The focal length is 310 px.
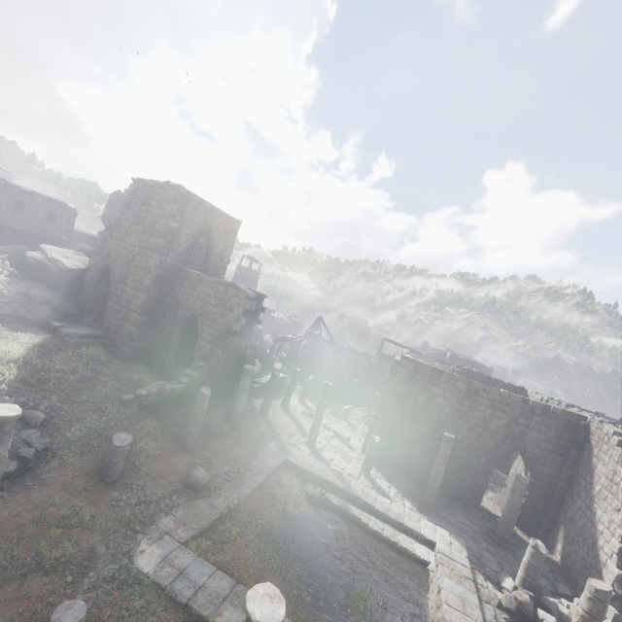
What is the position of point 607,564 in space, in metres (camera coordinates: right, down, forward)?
(11.42, 9.74, 11.96)

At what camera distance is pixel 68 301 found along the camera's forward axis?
796 inches

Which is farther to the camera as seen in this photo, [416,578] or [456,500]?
[456,500]

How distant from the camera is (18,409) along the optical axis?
7.09 metres

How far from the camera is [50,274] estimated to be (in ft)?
63.7

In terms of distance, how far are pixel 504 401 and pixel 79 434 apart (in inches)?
810

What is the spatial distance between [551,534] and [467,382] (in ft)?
27.0

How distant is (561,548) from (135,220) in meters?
28.8

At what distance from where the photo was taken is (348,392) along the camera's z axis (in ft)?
100

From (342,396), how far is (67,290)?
946 inches

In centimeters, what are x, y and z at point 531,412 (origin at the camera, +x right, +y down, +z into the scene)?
(1230, 567, 1738)

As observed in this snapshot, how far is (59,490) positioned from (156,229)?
1366 cm

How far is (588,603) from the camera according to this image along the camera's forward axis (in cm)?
838

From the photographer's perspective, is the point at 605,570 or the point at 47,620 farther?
the point at 605,570

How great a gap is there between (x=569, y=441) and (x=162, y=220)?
84.3 ft

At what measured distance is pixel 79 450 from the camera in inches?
418

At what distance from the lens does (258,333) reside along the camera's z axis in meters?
34.1

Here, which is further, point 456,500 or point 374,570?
point 456,500

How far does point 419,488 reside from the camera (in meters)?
18.1

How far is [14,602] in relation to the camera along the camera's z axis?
646 centimetres

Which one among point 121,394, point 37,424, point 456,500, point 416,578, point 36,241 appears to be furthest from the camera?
point 36,241

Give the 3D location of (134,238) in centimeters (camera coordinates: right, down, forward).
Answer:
(-1079, -443, 1902)

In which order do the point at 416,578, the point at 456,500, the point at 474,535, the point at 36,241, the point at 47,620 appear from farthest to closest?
the point at 36,241
the point at 456,500
the point at 474,535
the point at 416,578
the point at 47,620
